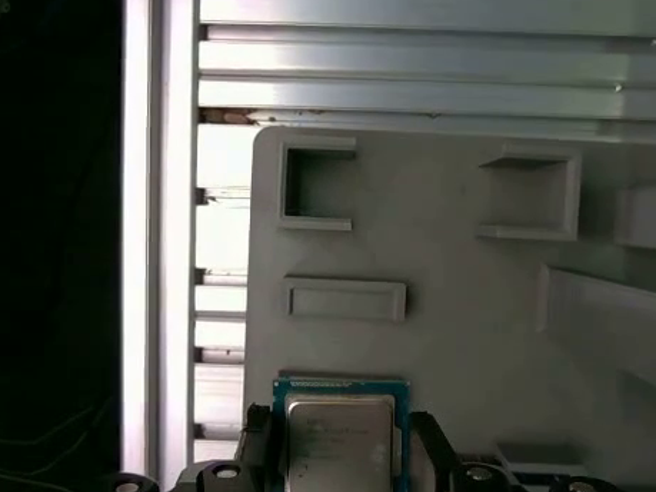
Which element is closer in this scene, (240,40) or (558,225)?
(558,225)

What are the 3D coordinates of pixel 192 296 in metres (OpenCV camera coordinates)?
(-0.068, 0.026, 0.283)

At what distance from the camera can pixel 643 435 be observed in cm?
28.0

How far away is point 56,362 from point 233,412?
0.988m

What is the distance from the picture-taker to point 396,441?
15.5cm

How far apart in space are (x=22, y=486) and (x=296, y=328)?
115.8cm

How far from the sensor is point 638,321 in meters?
0.185

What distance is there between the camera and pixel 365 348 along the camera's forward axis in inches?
10.84

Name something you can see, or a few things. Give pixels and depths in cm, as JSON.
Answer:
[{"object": "cpu", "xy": [342, 455], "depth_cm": 15.4}, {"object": "grey fixture plate", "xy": [462, 313], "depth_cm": 27.5}]

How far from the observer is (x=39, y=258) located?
43.67 inches

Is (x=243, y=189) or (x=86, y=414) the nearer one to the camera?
(x=243, y=189)

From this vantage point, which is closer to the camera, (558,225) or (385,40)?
(558,225)

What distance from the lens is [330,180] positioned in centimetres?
27.2

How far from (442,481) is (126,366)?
0.208 m

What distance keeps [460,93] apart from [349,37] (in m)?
0.061

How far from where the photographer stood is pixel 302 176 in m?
0.272

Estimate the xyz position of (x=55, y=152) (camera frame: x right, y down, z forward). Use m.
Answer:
(-0.534, -0.183, 1.094)

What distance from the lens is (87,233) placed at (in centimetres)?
110.8
